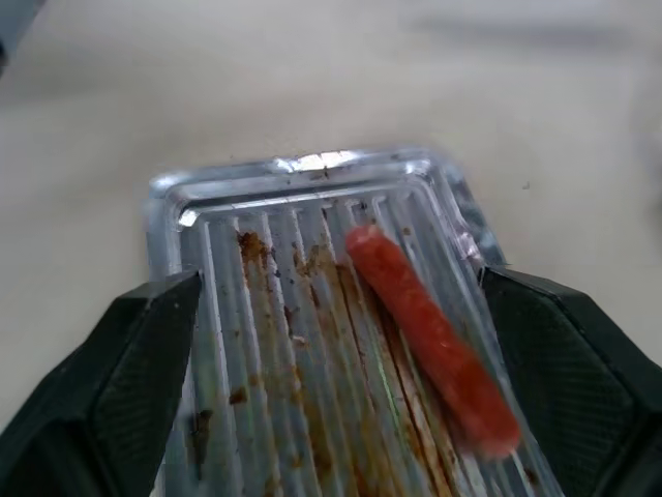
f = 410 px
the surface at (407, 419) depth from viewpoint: 0.145 m
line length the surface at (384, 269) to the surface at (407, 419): 0.055 m
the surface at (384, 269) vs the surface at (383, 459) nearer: the surface at (383, 459)
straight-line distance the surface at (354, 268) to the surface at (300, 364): 0.046 m
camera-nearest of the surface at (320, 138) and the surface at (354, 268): the surface at (354, 268)
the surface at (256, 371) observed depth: 0.147 m
